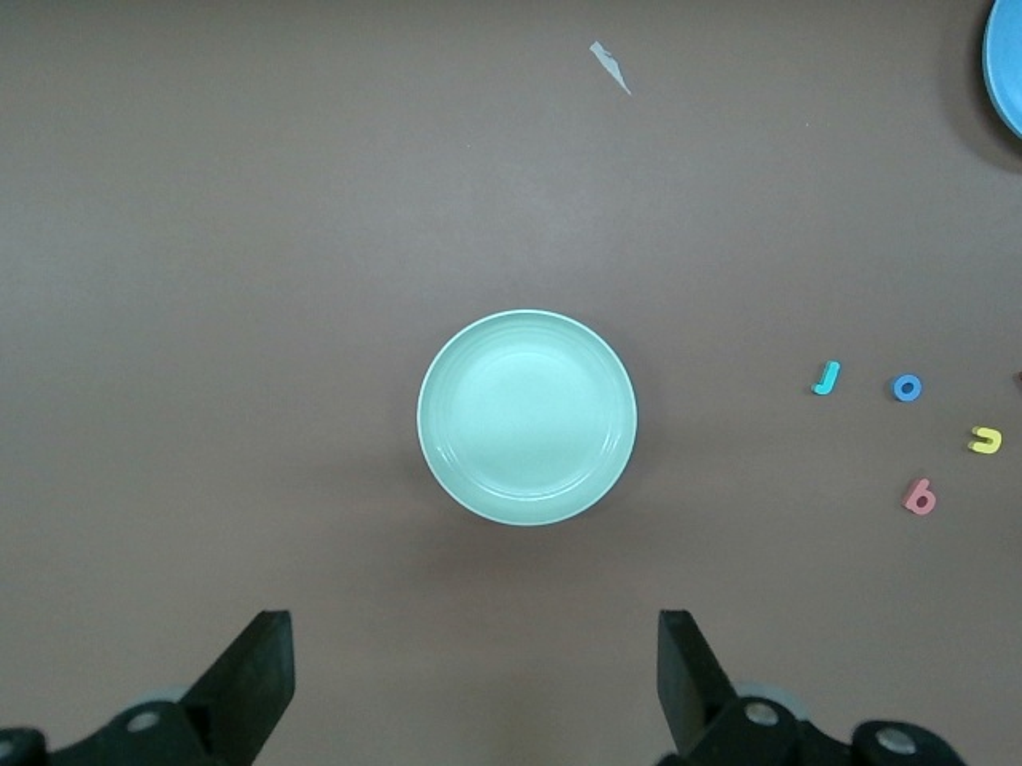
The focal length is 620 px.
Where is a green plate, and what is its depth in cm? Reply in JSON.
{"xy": [527, 399], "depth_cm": 57.7}
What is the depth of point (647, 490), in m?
0.590
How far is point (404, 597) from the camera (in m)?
0.606
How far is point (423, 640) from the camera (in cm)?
61.1
